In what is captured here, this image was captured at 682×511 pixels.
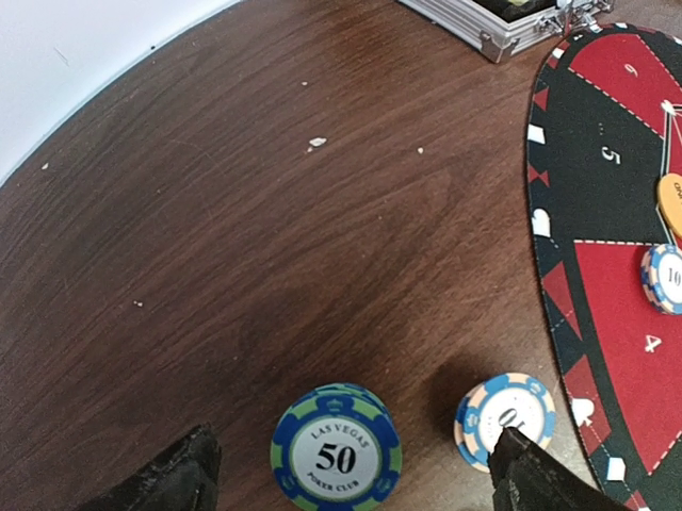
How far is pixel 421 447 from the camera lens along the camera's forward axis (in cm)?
13.9

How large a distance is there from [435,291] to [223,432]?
0.381ft

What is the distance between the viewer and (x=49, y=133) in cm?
21.0

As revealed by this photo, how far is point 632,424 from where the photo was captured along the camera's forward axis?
13.1cm

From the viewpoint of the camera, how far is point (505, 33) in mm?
173

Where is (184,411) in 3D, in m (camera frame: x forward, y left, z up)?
(0.146, 0.078, -0.068)

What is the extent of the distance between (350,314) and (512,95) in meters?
0.167

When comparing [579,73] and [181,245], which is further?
[579,73]

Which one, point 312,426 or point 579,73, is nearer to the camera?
point 312,426

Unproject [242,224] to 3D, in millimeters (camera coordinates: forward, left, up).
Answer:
(173, 54, 21)

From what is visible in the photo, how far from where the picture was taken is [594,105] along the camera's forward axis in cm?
18.7

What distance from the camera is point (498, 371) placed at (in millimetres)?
146

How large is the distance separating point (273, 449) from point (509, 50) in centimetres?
25.5

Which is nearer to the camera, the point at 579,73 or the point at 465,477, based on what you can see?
the point at 465,477

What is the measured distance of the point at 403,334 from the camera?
15.4 cm

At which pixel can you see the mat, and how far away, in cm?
(609, 159), 17.4 cm

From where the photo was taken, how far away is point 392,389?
147mm
